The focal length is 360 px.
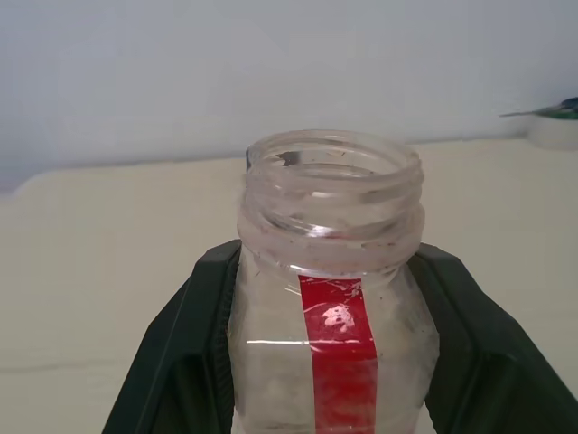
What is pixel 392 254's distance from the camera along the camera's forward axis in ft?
0.234

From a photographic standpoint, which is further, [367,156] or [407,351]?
[367,156]

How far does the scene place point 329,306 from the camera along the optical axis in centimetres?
6.7

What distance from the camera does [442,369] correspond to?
65 millimetres

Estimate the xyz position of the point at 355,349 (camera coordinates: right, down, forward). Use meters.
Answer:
(0.012, 0.023, 0.062)

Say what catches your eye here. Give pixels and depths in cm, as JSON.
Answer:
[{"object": "bottle", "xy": [329, 272], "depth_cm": 7.0}]

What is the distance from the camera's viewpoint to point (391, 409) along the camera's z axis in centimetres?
6.7

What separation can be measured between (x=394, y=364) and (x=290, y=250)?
1.09 inches

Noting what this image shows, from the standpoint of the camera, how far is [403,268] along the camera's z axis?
0.076 m

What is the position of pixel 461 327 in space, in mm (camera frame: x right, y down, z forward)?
(30, 19, 62)

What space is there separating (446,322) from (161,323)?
5.4cm

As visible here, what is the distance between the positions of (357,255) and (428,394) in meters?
0.031

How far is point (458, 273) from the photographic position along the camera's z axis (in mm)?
73

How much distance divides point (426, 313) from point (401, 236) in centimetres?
1.6

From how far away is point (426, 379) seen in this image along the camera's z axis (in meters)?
0.068

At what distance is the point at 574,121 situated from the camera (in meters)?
0.500
